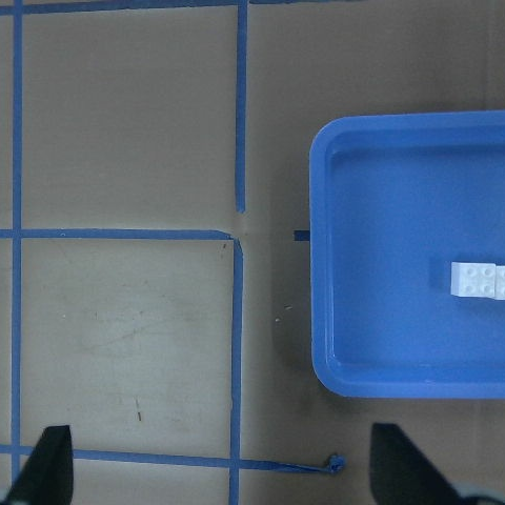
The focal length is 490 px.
- Under 60 cm from my fingertips to the block at (x=473, y=279)?
Options: Yes | No
- Yes
